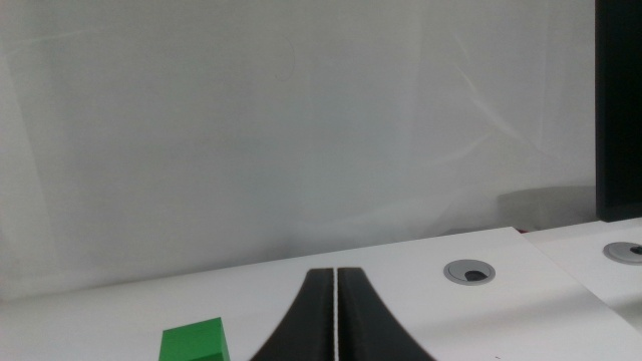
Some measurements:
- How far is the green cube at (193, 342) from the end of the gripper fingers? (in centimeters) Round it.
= 28
